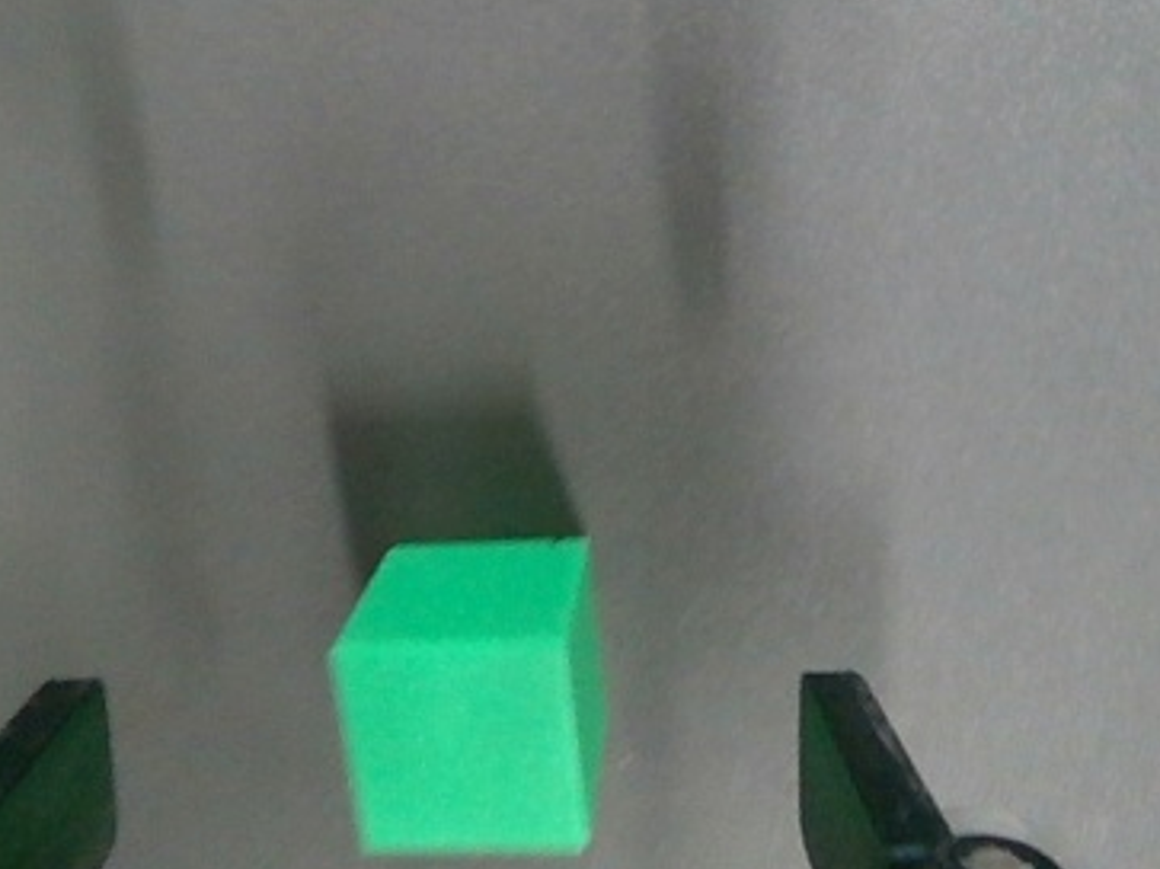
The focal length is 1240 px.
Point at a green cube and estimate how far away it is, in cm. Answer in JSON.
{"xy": [468, 672], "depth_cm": 17.7}
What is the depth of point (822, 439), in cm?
19.8
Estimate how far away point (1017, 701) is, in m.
0.205
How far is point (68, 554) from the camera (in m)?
0.221
